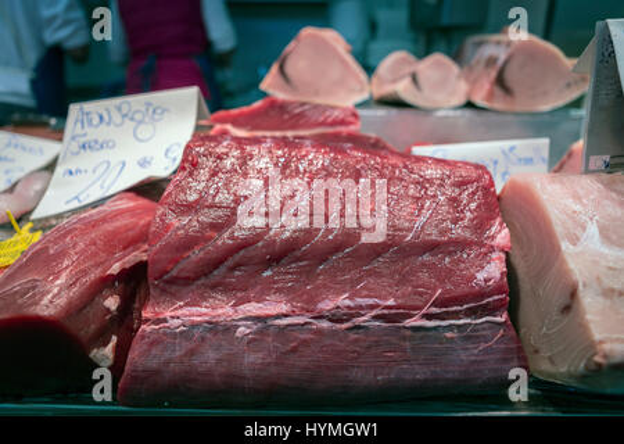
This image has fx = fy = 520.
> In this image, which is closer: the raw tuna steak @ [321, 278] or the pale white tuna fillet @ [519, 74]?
The raw tuna steak.
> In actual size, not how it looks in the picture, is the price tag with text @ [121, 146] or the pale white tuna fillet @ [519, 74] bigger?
The price tag with text.
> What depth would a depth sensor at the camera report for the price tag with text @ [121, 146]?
47.1 cm.
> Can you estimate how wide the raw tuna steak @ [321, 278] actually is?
23.1 cm.
